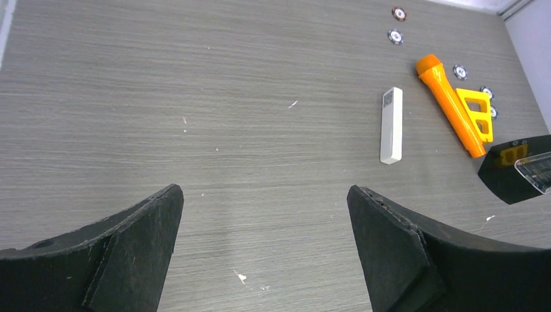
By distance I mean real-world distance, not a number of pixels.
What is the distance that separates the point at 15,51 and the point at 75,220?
26.1cm

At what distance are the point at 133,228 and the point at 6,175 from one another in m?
0.383

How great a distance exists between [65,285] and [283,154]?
0.408 m

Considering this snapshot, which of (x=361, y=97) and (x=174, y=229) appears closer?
(x=174, y=229)

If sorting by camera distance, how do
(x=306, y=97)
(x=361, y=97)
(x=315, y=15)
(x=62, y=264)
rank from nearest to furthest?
(x=62, y=264), (x=306, y=97), (x=361, y=97), (x=315, y=15)

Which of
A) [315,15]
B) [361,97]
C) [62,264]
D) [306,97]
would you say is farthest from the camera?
[315,15]

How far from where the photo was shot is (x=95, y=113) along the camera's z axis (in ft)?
1.308

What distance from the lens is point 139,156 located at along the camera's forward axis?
0.398 metres

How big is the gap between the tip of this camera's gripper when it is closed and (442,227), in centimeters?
8.3

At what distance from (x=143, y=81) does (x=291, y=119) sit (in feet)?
0.805

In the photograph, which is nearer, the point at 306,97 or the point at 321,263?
the point at 321,263

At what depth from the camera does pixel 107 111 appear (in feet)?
1.328

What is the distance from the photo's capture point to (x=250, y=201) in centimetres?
42.3

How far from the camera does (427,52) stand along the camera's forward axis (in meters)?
0.651

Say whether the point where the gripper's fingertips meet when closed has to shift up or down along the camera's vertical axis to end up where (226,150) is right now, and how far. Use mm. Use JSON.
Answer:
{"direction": "up", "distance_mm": 28}

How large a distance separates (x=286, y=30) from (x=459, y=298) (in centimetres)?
56.2

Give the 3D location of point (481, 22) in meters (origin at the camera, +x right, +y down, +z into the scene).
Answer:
(0.560, -0.366, 0.756)

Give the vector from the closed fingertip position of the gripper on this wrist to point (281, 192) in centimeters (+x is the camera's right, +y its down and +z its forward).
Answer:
(1.2, 3.8, 29.2)

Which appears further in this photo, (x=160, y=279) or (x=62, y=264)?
(x=160, y=279)

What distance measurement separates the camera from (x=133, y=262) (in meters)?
0.092

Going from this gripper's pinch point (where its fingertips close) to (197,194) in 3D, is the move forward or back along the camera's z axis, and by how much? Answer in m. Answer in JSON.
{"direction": "forward", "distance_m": 0.255}

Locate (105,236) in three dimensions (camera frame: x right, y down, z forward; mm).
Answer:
(-50, 23, 81)

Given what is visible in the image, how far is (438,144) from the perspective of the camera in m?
0.569

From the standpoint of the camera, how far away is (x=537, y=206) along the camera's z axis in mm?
593

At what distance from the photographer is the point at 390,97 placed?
0.544m

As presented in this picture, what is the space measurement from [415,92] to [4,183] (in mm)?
703

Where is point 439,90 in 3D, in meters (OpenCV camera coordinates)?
(0.342, -0.138, 0.580)
